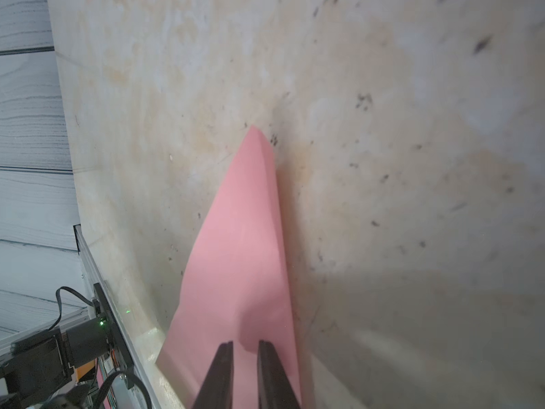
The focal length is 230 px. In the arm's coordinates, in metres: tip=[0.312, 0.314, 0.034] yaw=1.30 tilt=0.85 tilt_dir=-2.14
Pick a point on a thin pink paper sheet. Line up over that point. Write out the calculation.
Thin pink paper sheet: pixel (235, 247)
Where the gripper would land: (265, 335)
Offset right in the image ≈ -0.019 m
Offset up in the image ≈ 0.034 m
Image right, in the arm's axes = (cos(yaw), sin(yaw)) = (cos(1.30), sin(1.30)) = (0.267, 0.964)
Image up, in the arm's axes = (-sin(yaw), cos(yaw)) = (-0.964, 0.267)
Move = offset right × image right + offset up × image up = -0.019 × (0.267, 0.964) + 0.034 × (-0.964, 0.267) = (-0.038, -0.009) m
New position = tip + move = (0.312, 0.314) + (-0.038, -0.009) = (0.274, 0.305) m
Length of the move = √((-0.038)² + (-0.009)²) = 0.039 m
Lined up before moving (within 0.02 m)? 0.039 ≥ 0.02, so no
